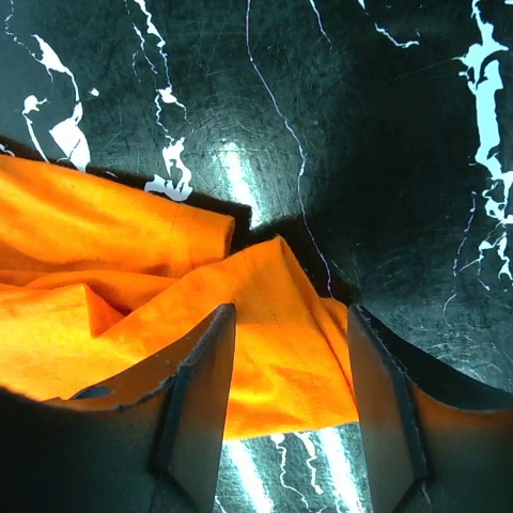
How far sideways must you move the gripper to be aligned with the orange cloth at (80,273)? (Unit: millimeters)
Approximately 85 millimeters left.
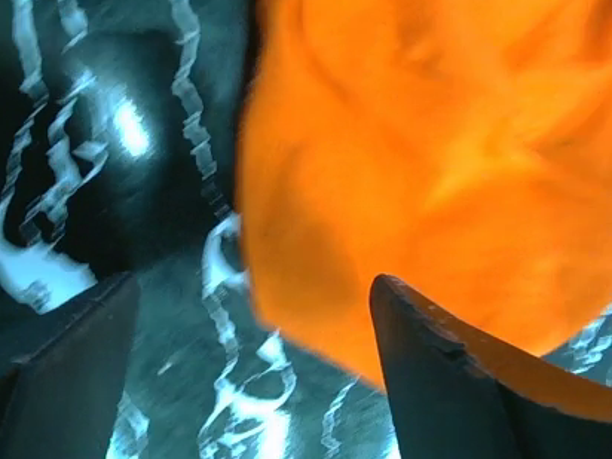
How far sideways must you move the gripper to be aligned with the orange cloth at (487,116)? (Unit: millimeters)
Approximately 67 millimeters right.
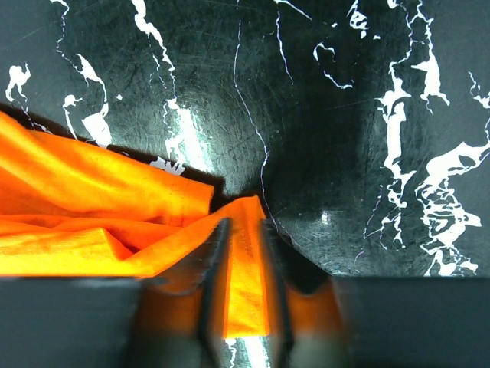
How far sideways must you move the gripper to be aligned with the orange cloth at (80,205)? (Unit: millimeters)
Approximately 92 millimeters left.
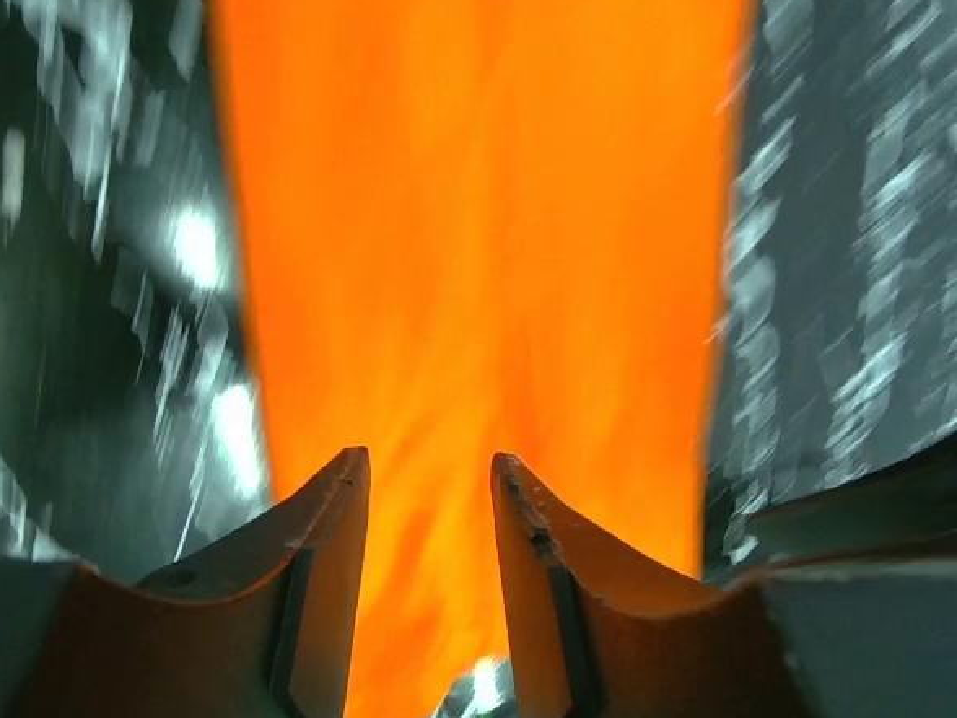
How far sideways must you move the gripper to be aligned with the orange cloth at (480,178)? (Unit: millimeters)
Approximately 16 millimeters right.
